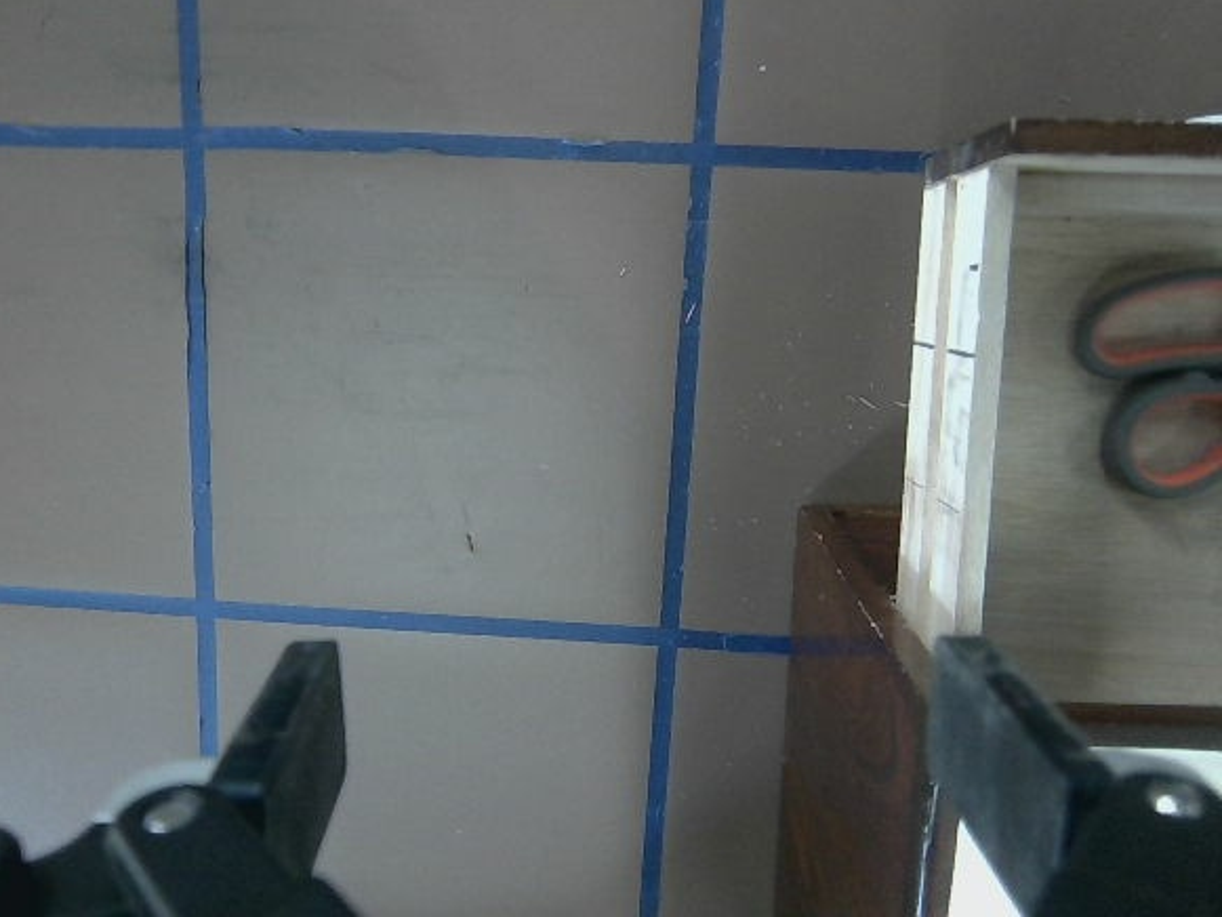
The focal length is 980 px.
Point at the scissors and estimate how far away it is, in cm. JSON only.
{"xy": [1149, 333], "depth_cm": 33.4}
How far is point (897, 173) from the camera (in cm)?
44.6
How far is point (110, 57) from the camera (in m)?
0.457
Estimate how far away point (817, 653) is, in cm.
42.6
